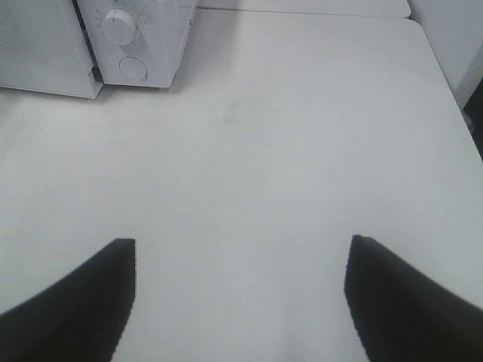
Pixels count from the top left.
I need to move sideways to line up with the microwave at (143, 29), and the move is 10.7 centimeters left.
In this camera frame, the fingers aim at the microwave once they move up.
